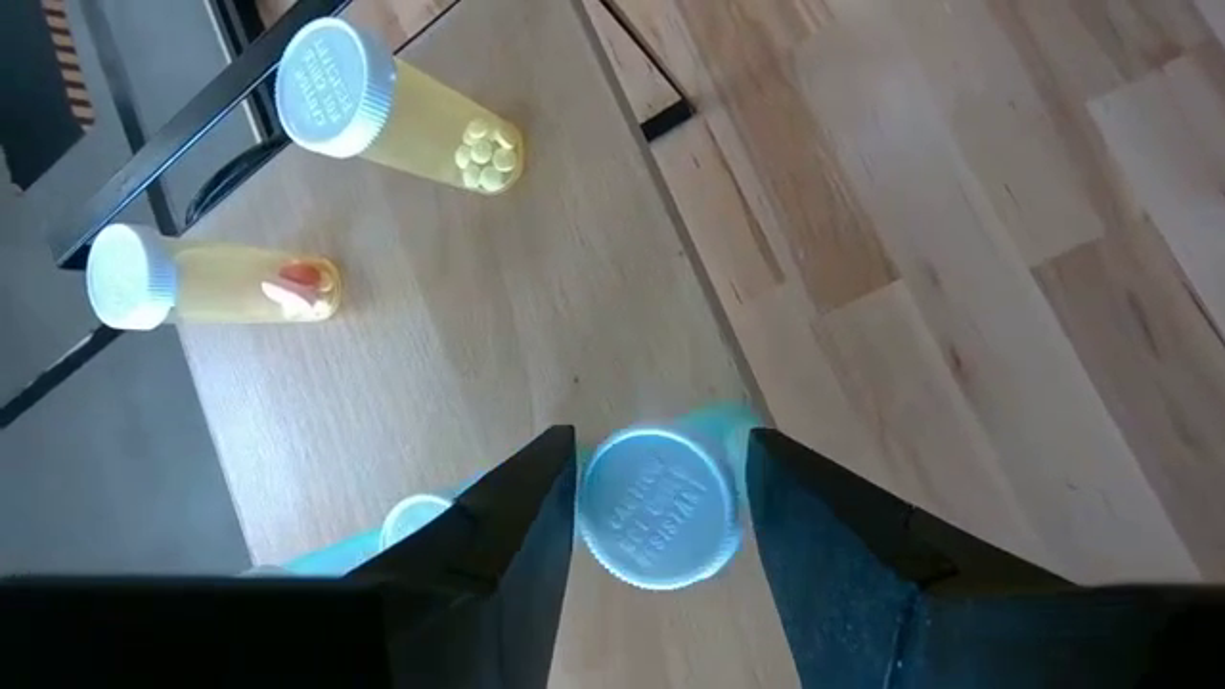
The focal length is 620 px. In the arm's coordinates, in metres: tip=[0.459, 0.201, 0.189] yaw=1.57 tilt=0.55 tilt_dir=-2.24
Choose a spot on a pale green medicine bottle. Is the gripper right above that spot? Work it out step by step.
Pale green medicine bottle: at (659, 508)
Where the gripper would land: (673, 458)
Gap right in the picture ~ 0.001 m
Gap up in the picture ~ -0.006 m
Picture right, in the arm's axes = (cos(yaw), sin(yaw)) = (cos(1.57), sin(1.57)) = (0.001, 1.000)
Picture up, in the arm's axes = (-sin(yaw), cos(yaw)) = (-1.000, 0.001)
Move = gap right * picture right + gap up * picture up = 0.001 * (0.001, 1.000) + (-0.006) * (-1.000, 0.001) = (0.006, 0.001) m
Goal = tip + move = (0.459, 0.201) + (0.006, 0.001) = (0.465, 0.202) m
Length of the move = sqrt(0.006**2 + 0.001**2) = 0.006 m
Lined up (within 0.02 m)? 0.006 < 0.02, so yes
